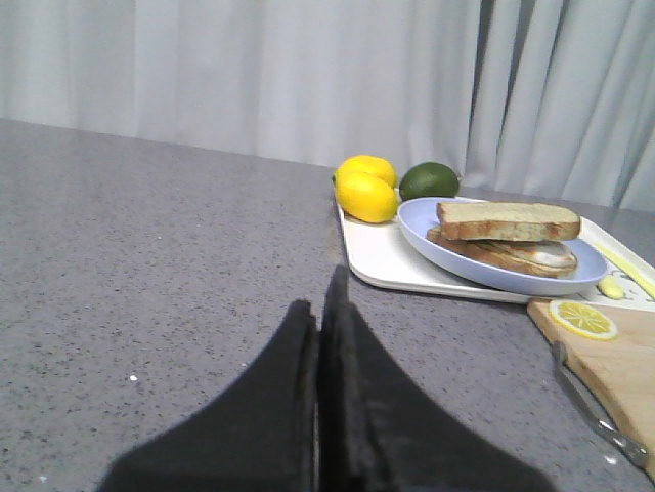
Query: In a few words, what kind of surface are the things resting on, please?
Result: A dark grey speckled countertop.
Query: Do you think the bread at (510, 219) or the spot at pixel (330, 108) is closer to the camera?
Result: bread at (510, 219)
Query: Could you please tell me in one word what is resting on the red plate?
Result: Bread, though the plate is blue.
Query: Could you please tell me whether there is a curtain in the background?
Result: Yes, there is a pale curtain in the background.
